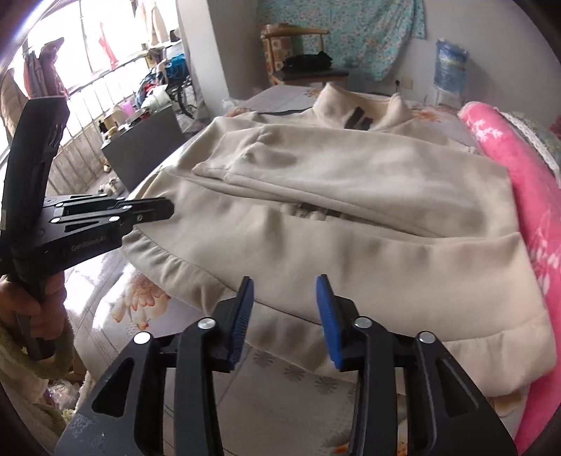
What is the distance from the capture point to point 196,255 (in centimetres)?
18.3

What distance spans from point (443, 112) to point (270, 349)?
2.002 ft

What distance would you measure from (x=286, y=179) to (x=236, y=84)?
160.5 cm

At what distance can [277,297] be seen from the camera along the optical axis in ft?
0.488

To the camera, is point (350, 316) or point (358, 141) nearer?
point (350, 316)

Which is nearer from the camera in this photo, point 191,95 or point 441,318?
point 441,318

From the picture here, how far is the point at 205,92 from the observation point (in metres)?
1.390

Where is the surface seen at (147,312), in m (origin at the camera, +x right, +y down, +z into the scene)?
(-0.135, 0.080, 0.167)

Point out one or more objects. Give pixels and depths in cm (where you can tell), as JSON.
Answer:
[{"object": "balcony", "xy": [81, 87]}, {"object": "jacket", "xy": [350, 218], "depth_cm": 19.8}]

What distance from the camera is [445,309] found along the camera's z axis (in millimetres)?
125

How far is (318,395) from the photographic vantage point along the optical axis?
4.51 inches

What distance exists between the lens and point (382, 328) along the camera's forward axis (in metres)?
0.069

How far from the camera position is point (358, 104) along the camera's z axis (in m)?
0.318

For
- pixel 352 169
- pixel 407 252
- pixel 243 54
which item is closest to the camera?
pixel 407 252

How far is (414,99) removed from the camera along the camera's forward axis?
4.229 ft

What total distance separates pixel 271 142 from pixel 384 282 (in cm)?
23.6

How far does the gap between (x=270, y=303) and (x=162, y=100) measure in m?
1.575

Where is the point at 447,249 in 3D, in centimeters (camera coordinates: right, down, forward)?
(14.1, 1.7, 15.0)
